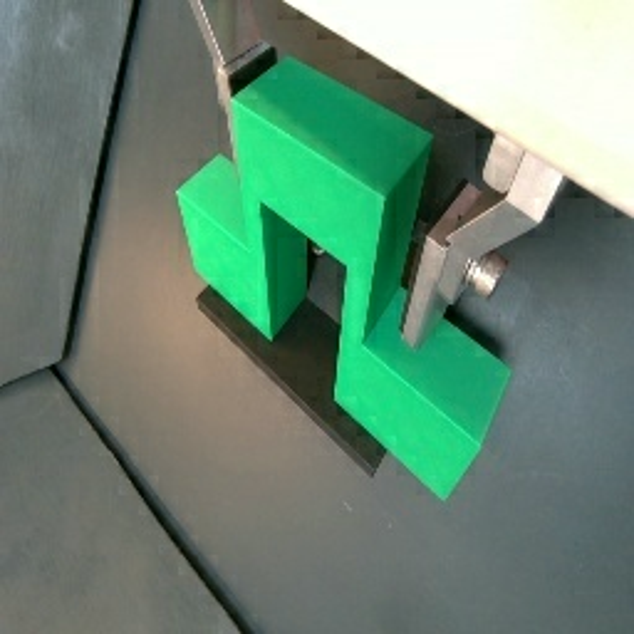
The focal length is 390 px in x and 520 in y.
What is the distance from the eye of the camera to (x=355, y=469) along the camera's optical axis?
221 millimetres

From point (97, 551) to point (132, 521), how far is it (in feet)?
0.090

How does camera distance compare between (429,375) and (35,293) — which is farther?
(35,293)

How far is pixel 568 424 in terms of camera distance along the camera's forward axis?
0.170 meters

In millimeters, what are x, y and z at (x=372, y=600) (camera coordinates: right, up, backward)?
(36, -123, -222)

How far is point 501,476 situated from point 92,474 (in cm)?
30.0

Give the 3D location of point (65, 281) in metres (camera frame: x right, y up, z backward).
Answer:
(-0.205, 0.022, -0.321)

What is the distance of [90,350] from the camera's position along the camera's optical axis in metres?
0.332

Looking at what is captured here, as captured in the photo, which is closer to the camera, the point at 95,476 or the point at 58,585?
the point at 58,585

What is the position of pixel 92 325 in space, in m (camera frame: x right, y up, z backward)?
(-0.185, -0.006, -0.328)

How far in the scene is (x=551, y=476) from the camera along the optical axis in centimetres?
17.5

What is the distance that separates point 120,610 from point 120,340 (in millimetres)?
148

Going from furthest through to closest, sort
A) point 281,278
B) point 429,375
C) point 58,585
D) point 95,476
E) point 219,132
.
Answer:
point 95,476
point 58,585
point 219,132
point 281,278
point 429,375

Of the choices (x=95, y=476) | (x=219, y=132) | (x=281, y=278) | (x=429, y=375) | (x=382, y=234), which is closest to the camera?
(x=382, y=234)

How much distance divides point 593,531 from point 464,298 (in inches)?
3.71

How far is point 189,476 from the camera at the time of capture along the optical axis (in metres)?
0.285

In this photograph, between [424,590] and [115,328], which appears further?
[115,328]

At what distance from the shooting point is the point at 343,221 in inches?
4.84

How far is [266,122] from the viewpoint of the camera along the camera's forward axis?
0.408 ft

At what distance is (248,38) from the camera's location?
145 mm

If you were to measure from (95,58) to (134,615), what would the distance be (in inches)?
11.75

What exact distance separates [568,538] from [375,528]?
0.305 ft

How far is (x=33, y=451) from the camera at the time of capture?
12.62 inches
